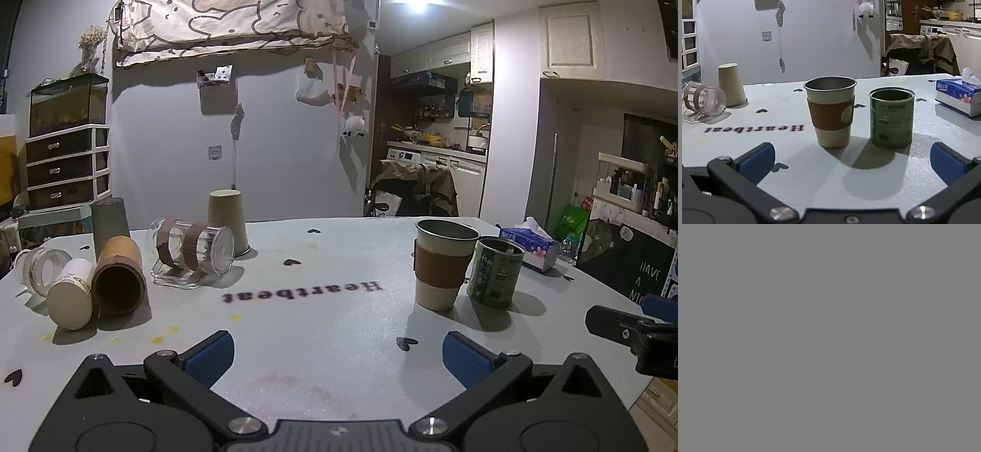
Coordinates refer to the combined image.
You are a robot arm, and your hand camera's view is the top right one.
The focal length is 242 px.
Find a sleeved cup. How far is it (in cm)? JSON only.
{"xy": [831, 111], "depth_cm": 35.4}
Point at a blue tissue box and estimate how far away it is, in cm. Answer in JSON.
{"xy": [966, 98], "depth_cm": 45.3}
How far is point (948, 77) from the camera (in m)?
0.766
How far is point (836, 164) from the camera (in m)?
0.333
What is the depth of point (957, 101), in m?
0.478
